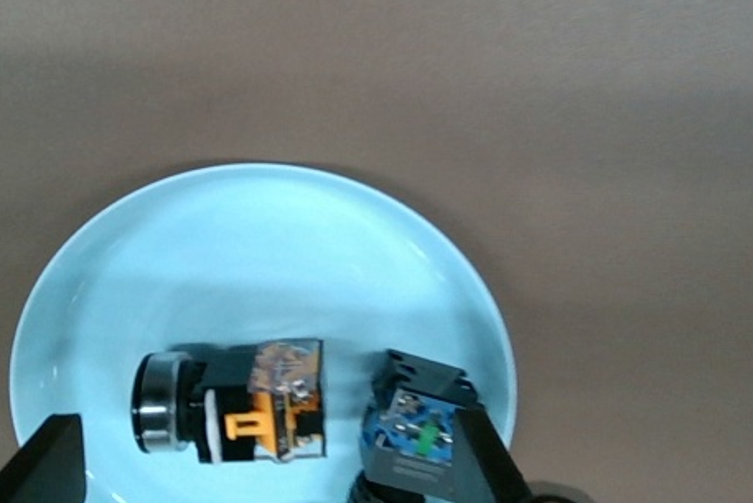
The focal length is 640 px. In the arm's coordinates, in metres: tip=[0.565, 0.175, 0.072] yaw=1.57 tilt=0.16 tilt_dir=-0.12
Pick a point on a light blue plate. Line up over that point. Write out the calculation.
Light blue plate: pixel (252, 251)
Where the gripper would land: (288, 295)
Offset right in the image ≈ -0.012 m
Offset up in the image ≈ 0.018 m
Image right, in the arm's axes = (cos(yaw), sin(yaw)) = (cos(1.57), sin(1.57)) = (0.001, 1.000)
Image up, in the arm's axes = (-sin(yaw), cos(yaw)) = (-1.000, 0.001)
Move = offset right × image right + offset up × image up = -0.012 × (0.001, 1.000) + 0.018 × (-1.000, 0.001) = (-0.018, -0.012) m
New position = tip + move = (0.565, 0.175) + (-0.018, -0.012) = (0.547, 0.163) m
Distance to move = √((-0.018)² + (-0.012)²) = 0.022 m
Already lined up (within 0.02 m)? 0.022 ≥ 0.02, so no
